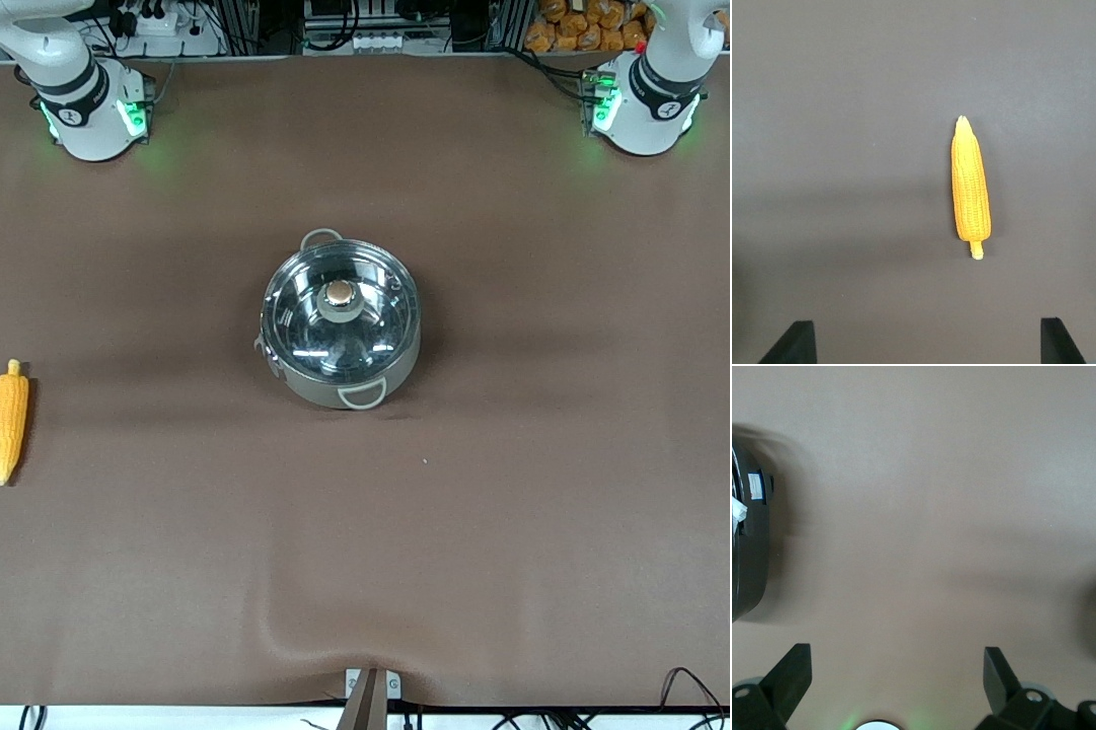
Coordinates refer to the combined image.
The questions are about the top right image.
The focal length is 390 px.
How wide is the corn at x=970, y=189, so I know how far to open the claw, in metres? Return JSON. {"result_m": 0.052}
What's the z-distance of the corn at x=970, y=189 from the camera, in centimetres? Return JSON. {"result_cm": 53.8}
